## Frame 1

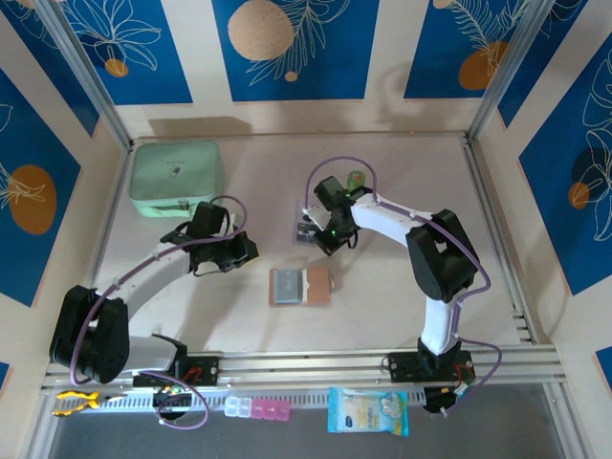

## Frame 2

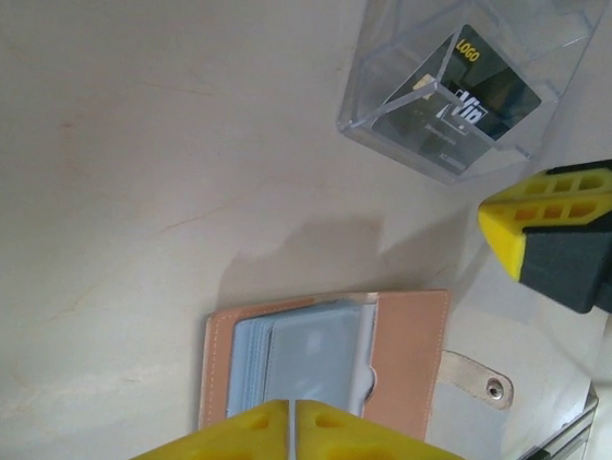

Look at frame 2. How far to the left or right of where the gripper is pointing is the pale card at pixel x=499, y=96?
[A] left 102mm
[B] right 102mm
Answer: B
